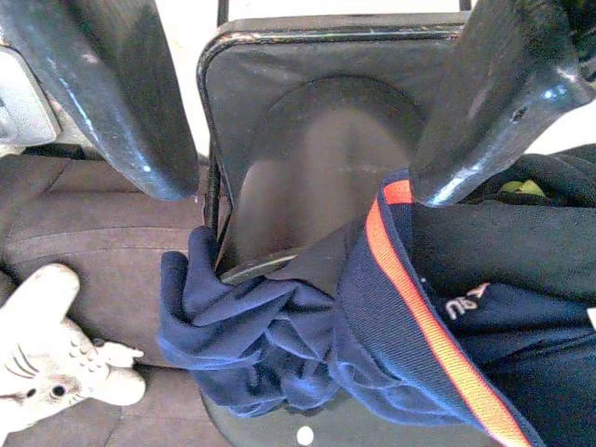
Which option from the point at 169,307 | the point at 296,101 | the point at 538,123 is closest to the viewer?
the point at 538,123

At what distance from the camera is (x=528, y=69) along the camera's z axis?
0.059 m

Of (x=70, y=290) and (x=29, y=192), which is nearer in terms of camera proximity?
(x=70, y=290)

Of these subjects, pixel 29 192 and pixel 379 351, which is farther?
pixel 29 192

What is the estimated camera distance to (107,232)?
0.736 metres

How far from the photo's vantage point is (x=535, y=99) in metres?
0.061

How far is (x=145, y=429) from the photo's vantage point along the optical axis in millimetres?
938

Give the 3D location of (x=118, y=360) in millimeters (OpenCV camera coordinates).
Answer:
(-413, 304, 853)

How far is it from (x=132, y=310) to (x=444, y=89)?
2.550 ft

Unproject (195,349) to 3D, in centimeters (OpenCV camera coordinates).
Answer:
(-7.0, 8.2, 25.2)

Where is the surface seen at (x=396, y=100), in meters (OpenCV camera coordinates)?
(0.119, -0.156, 0.449)

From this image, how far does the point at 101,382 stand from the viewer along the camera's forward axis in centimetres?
86.2

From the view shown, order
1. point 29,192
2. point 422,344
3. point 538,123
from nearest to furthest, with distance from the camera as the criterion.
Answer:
point 538,123, point 422,344, point 29,192

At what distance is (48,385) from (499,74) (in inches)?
35.46

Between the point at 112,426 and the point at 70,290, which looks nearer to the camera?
the point at 70,290

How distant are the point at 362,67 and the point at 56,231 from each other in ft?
2.202

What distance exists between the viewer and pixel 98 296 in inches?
28.44

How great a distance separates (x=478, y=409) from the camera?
129 millimetres

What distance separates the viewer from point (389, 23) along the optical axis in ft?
1.306

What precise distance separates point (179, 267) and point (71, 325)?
61.1 centimetres

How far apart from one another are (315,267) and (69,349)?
758 mm

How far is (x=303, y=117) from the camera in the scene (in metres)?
0.403
